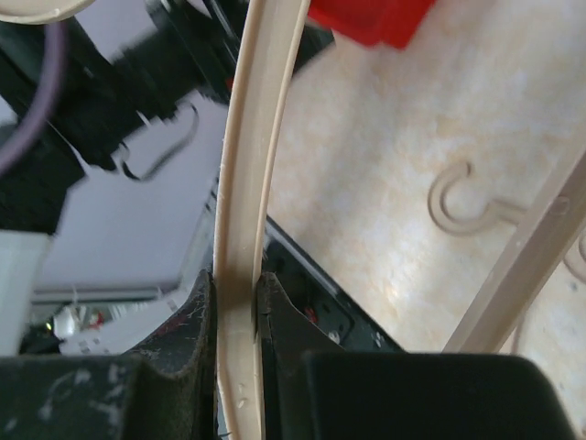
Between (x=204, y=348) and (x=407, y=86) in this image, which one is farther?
(x=407, y=86)

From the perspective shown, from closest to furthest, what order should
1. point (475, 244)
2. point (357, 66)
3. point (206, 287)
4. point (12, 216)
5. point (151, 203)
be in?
1. point (206, 287)
2. point (12, 216)
3. point (475, 244)
4. point (357, 66)
5. point (151, 203)

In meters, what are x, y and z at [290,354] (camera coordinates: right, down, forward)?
(-0.001, 0.025, 0.075)

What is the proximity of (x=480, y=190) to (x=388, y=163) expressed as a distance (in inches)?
4.61

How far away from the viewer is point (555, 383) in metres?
0.376

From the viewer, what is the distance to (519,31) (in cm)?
41.8

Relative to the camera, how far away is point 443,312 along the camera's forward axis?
0.452 metres

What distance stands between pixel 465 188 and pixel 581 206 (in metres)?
0.327

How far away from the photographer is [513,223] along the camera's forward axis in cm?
40.8

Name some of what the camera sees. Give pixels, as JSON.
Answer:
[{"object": "beige hanger", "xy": [253, 137]}]

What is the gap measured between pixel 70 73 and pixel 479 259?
41.0 cm

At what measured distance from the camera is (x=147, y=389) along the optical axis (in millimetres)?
40

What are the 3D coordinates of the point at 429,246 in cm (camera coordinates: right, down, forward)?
(15.5, 3.0, 46.8)

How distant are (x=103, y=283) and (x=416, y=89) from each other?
2.187 ft

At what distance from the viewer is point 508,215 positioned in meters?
0.411

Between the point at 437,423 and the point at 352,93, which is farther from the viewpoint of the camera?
the point at 352,93

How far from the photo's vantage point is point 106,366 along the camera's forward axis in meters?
0.033

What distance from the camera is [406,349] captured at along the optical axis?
18.88 inches
